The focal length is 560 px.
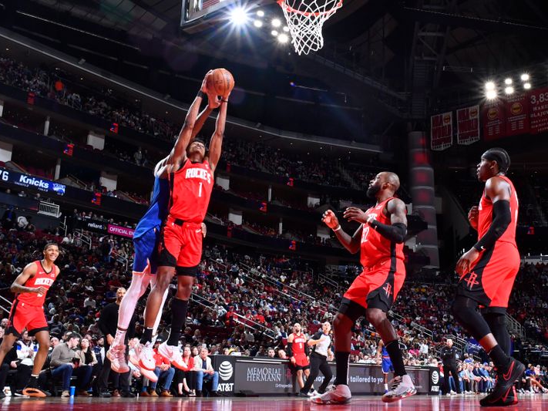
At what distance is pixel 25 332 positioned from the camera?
37.7 feet

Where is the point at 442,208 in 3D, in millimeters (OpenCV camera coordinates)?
(11996, 220, 39661)

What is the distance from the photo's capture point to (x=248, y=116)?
34.8 metres

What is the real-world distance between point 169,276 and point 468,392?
50.6 feet

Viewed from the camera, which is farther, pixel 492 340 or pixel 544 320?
pixel 544 320

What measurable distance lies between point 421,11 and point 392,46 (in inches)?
283

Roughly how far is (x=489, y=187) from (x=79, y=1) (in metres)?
28.7

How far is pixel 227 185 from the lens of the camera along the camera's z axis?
109 ft

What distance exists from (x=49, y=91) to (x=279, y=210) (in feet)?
46.0

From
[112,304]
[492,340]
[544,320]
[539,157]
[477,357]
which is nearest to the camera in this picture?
[492,340]

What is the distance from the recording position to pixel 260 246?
31270 millimetres

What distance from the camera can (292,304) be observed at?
24.7m

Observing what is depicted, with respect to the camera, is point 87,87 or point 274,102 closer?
point 87,87

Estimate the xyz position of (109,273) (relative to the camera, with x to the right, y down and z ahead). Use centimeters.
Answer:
(-549, 227, 1862)

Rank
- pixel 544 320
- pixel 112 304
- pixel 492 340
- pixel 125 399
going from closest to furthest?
pixel 492 340 < pixel 125 399 < pixel 112 304 < pixel 544 320

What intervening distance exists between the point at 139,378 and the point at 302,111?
91.0 feet

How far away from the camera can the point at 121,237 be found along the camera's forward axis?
25.2 metres

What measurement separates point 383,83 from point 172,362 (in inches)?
1160

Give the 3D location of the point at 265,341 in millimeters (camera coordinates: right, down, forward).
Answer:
(-278, 4475, 18252)

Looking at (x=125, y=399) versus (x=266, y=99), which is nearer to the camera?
(x=125, y=399)

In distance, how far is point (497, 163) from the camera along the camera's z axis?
500cm

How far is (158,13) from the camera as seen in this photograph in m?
29.7

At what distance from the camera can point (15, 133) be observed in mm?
23835
